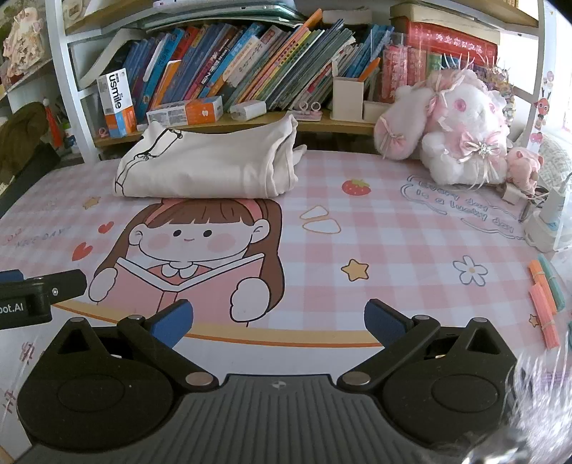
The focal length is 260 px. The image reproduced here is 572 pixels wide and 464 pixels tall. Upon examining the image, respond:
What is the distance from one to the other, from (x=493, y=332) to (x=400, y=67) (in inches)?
17.90

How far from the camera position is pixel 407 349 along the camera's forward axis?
6.4 cm

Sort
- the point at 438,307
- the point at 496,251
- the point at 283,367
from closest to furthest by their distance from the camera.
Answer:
the point at 283,367
the point at 438,307
the point at 496,251

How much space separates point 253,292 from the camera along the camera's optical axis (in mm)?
222

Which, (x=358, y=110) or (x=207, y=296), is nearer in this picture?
(x=207, y=296)

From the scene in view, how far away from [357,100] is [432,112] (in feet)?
0.429

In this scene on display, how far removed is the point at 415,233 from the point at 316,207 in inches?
4.59

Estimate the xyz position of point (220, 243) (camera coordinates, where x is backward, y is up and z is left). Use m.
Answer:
(-0.268, -0.006, 0.057)

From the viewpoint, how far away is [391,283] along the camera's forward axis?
218 mm

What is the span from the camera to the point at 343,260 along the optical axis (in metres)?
0.242

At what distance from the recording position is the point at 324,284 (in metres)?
0.223

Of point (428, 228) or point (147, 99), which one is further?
point (147, 99)

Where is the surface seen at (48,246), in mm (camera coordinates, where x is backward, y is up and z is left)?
(-285, -12, 333)

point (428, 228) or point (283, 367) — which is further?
point (428, 228)

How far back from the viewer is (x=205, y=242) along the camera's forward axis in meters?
0.271

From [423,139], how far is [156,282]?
1.248 ft

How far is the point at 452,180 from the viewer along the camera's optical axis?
303mm

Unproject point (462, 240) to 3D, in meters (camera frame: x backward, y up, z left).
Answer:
(-0.249, -0.003, -0.208)

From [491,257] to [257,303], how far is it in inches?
10.10

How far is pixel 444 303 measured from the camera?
0.642 feet

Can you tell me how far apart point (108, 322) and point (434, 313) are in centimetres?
28.6

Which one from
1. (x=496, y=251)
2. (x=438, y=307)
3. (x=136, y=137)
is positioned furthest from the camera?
(x=136, y=137)

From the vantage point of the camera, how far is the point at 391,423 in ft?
0.131
